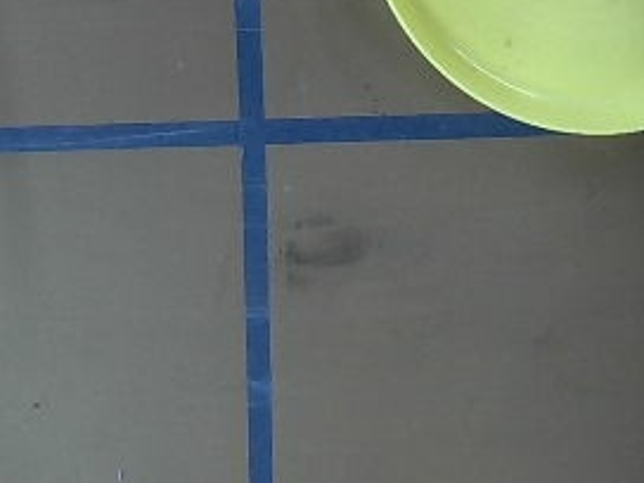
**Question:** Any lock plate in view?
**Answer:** No

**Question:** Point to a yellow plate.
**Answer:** (612,1)

